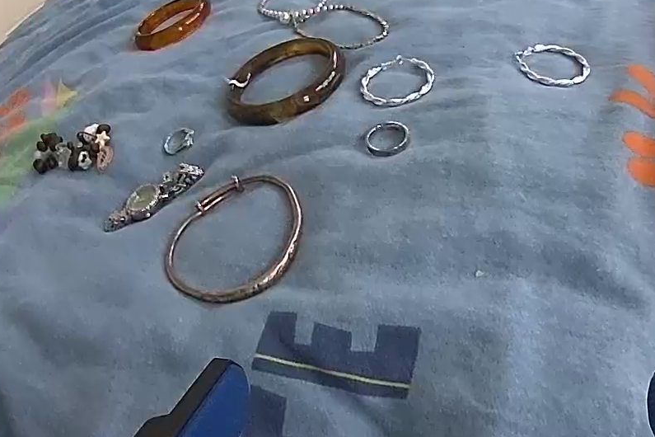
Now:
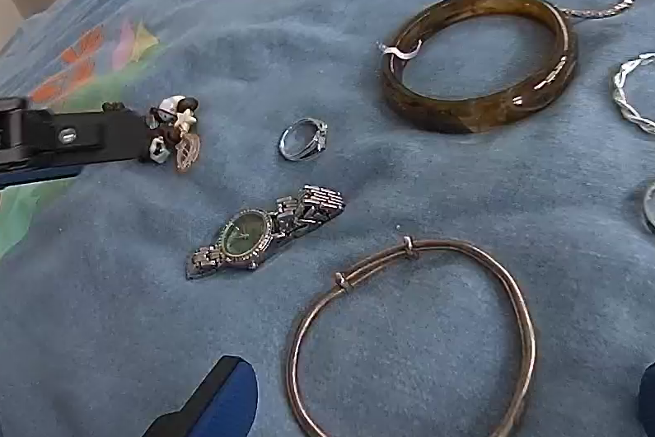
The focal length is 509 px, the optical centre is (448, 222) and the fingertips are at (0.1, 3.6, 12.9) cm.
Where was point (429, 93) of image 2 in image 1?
[253, 102]
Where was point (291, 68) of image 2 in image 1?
[170, 100]
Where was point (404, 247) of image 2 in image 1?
[233, 183]
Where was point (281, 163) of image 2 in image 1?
[165, 156]
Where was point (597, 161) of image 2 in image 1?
[342, 121]
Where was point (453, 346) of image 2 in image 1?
[258, 226]
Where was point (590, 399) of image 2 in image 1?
[329, 236]
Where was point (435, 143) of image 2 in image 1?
[255, 130]
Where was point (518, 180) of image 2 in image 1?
[297, 138]
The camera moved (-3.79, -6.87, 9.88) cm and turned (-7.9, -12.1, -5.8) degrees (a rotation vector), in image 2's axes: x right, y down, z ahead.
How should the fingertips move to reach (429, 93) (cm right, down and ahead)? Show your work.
Match in image 1: (253, 102)
Lens distortion: too large to triangulate
Estimated depth ≈ 18.2 cm
Right of the camera = (x − centre x) × depth / focal length = (429 − 448) × 18.2 / 509 = -0.7 cm
Down from the camera = (y − centre y) × depth / focal length = (93 − 222) × 18.2 / 509 = -4.6 cm
Offset = (right, down, depth) − fingertips = (-0.7, -4.6, 18.2) − (0.1, 3.6, 12.9) = (-0.8, -8.2, 5.3) cm
Would closing now pinch that exact spot? no
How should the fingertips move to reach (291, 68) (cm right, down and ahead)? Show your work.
Match in image 1: (170, 100)
Lens distortion: too large to triangulate
Estimated depth ≈ 21.3 cm
Right of the camera ≈ -7.0 cm
Down from the camera ≈ -6.9 cm
Offset = (right, down, depth) − fingertips = (-7.0, -6.9, 21.3) − (0.1, 3.6, 12.9) = (-7.1, -10.5, 8.4) cm
Would closing now pinch that exact spot? no
